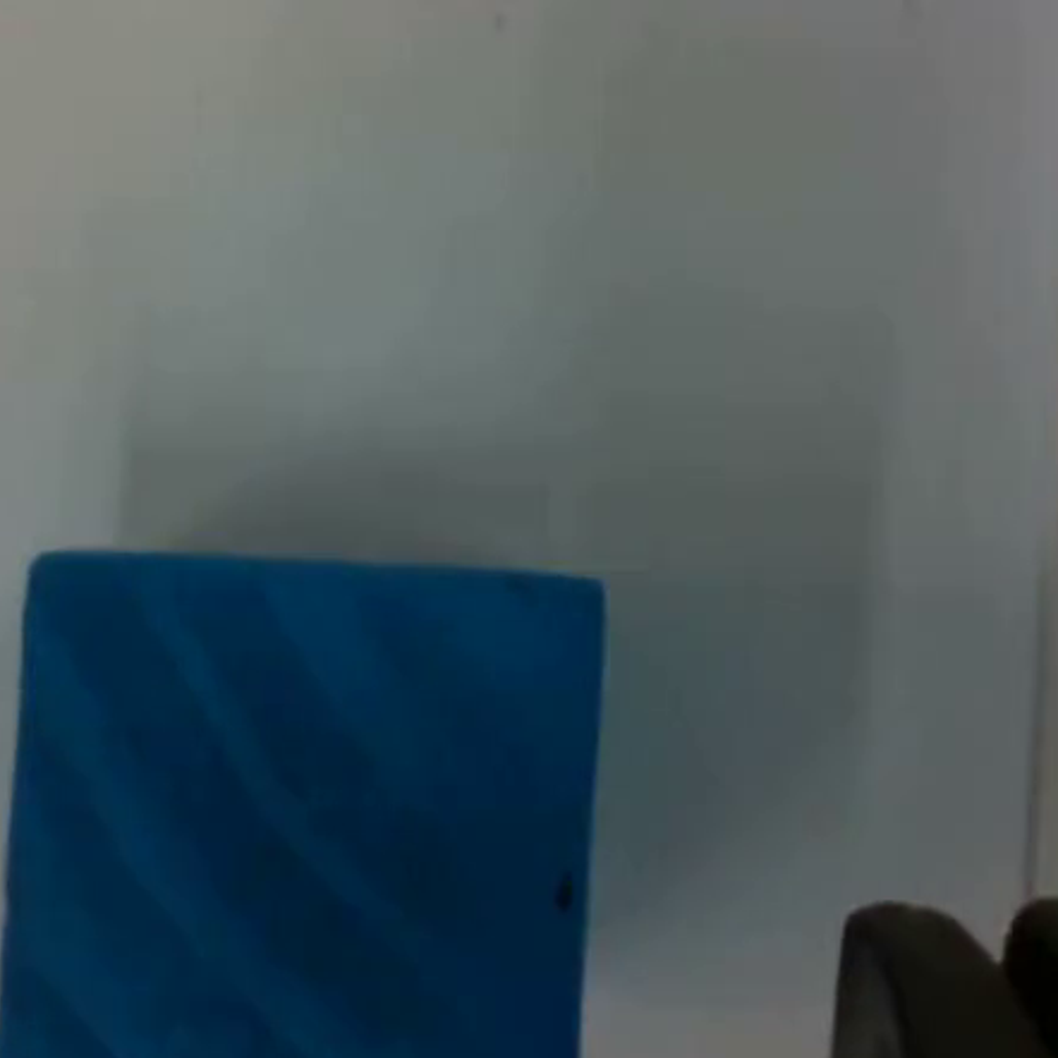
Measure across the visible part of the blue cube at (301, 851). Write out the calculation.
Real span ≈ 4.8 cm
Endpoints: (8, 838), (589, 865)
Span in pixels = √((589 - 8)² + (865 - 838)²) = 582 px
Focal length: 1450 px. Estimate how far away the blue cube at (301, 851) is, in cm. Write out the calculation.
Depth = focal length × real span / span in pixels = 1450 × 4.8 / 582 = 12.0 cm
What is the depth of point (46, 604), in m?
0.123
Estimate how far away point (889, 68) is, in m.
0.176
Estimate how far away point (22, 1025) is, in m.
0.121
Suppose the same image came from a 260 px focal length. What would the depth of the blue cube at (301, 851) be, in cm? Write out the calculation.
Depth = focal length × real span / span in pixels = 260 × 4.8 / 582 = 2.1 cm
